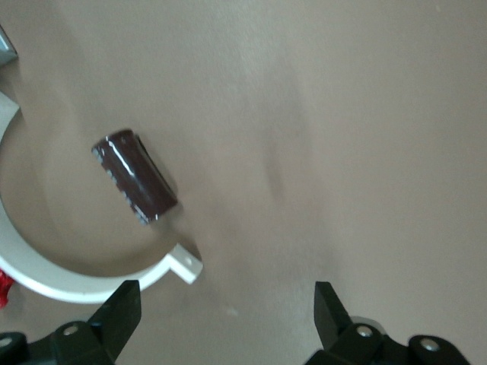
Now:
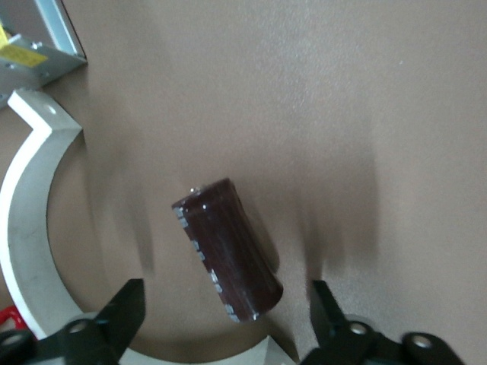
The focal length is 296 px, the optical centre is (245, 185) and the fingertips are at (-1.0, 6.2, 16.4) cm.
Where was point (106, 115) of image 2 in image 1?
[38, 95]
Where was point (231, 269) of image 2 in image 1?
[135, 186]
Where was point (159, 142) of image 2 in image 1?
[81, 111]
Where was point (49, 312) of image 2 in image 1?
[5, 247]
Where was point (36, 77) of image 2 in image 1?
out of view
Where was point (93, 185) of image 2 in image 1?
[33, 148]
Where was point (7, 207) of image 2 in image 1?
out of view
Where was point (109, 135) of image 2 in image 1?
[41, 109]
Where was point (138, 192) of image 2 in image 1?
[68, 148]
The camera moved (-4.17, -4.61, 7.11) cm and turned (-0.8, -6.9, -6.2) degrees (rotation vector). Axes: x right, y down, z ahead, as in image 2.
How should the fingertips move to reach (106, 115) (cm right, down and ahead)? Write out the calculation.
In image 1: (38, 95)
Lens distortion: small
Corrected for the turn = (38, 95) rotated by (0.8, 6.9, 6.2) degrees = (96, 78)
Parallax in y = 78 - 115 = -37 px
Pixels from centre = 78 - 185 = -107 px
Depth = (focal length * move down - pixels from centre * move ahead) / parallax = (296 * (-4.61) - (-107) * 7.11) / (-37) = (-1364.56 - (-760.77)) / (-37) = -603.79 / (-37) = 16.3 cm
Right of the camera = (x - centre x) * depth / focal length = (106 - 245) * 16.3 / 296 = -7.7 cm
Down from the camera = (y - centre y) * depth / focal length = (115 - 185) * 16.3 / 296 = -3.9 cm
From the fingertips = (right, down, depth) - fingertips = (-7.7, -3.9, 16.3) - (-1.0, 6.2, 16.4) = (-6.7, -10.1, -0.1) cm
Between the fingers? no
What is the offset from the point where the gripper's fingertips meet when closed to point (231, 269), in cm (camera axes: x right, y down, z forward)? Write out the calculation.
In image 1: (135, 186)
Lens distortion: small
Corrected for the turn = (135, 186) rotated by (0.8, 6.9, 6.2) degrees = (175, 172)
Parallax in y = 172 - 269 = -97 px
Pixels from centre = 172 - 185 = -13 px
Depth = (focal length * move down - pixels from centre * move ahead) / parallax = (296 * (-4.61) - (-13) * 7.11) / (-97) = (-1364.56 - (-92.43)) / (-97) = -1272.13 / (-97) = 13.1 cm
Right of the camera = (x - centre x) * depth / focal length = (231 - 245) * 13.1 / 296 = -0.6 cm
Down from the camera = (y - centre y) * depth / focal length = (269 - 185) * 13.1 / 296 = 3.7 cm
From the fingertips = (right, down, depth) - fingertips = (-0.6, 3.7, 13.1) - (-1.0, 6.2, 16.4) = (0.4, -2.5, -3.3) cm
Between the fingers? no
